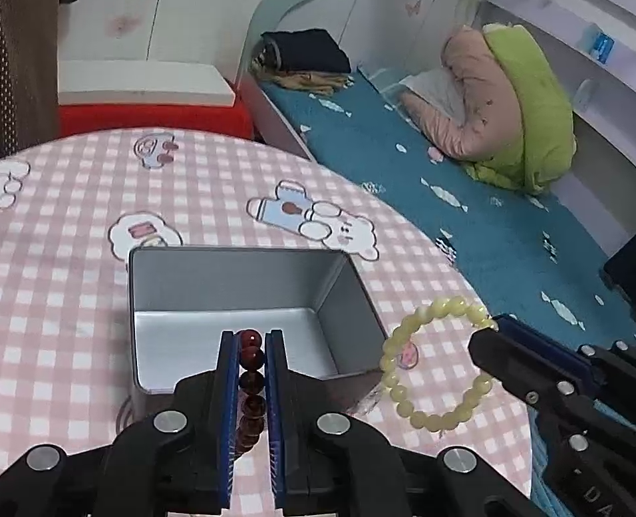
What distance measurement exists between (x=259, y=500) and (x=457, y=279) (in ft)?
1.01

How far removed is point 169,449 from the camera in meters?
0.07

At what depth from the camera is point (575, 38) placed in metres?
1.32

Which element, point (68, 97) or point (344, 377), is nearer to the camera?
point (344, 377)

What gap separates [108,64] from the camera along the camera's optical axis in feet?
4.09

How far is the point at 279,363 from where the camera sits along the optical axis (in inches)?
4.09

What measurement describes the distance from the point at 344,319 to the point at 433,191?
1.02 metres

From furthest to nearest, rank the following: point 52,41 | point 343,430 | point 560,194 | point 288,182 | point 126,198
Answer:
1. point 560,194
2. point 52,41
3. point 288,182
4. point 126,198
5. point 343,430

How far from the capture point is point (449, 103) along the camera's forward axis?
1448 mm

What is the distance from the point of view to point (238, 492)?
20.9cm

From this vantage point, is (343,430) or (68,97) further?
(68,97)

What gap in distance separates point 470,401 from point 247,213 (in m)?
0.28

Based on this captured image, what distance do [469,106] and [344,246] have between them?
1244 millimetres

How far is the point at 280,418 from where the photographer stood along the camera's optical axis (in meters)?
0.08

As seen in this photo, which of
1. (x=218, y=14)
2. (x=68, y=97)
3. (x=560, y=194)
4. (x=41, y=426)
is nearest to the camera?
(x=41, y=426)

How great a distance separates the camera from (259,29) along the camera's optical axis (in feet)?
4.67

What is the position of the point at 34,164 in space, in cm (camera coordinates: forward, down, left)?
(32.9, -9.3, 27.8)

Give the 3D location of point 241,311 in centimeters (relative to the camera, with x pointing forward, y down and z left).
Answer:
(29.9, 3.9, 5.6)

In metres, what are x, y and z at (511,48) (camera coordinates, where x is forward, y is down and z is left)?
(1.294, -0.772, -0.768)

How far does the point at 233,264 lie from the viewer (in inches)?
10.23

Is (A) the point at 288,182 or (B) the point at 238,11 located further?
(B) the point at 238,11

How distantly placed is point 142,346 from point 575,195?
1860 millimetres

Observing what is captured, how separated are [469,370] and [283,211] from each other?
0.23 m
